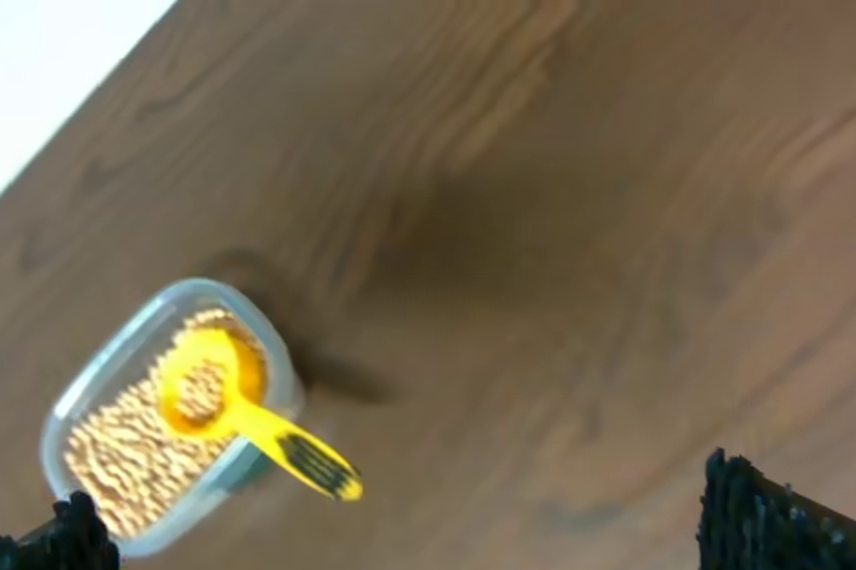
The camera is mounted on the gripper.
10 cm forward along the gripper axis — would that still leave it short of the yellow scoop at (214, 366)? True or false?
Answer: true
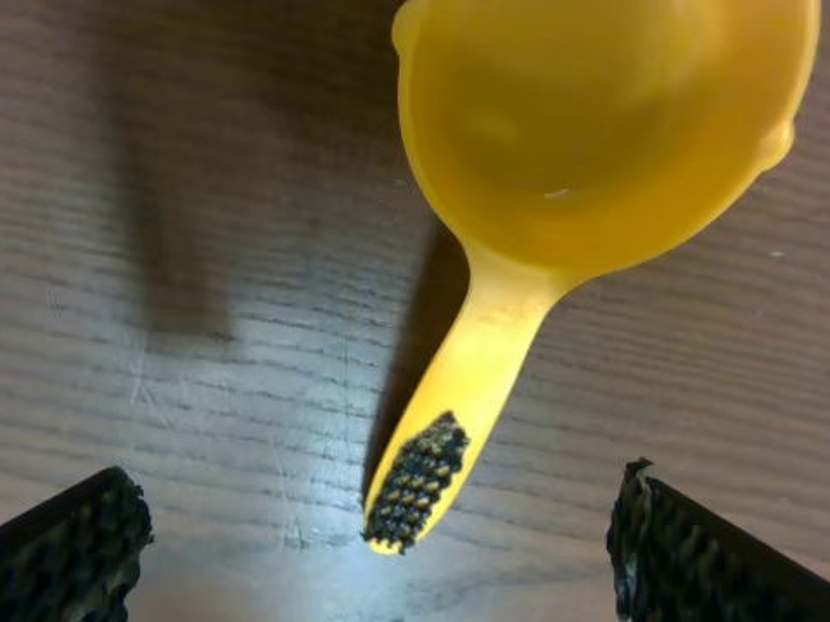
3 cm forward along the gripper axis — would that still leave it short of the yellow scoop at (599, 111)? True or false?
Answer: true
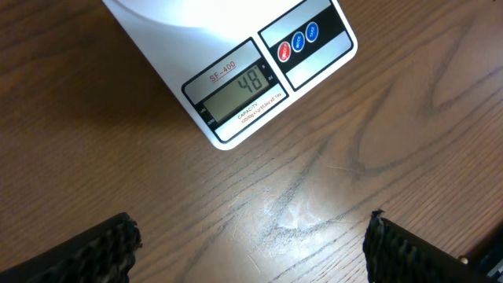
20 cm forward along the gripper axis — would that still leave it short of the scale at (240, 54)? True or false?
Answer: false
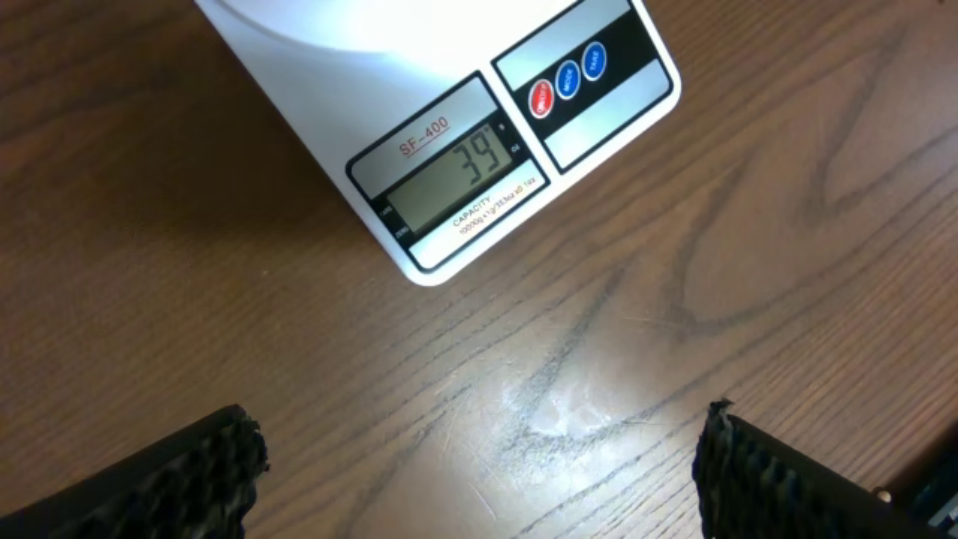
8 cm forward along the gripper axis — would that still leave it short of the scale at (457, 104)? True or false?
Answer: true
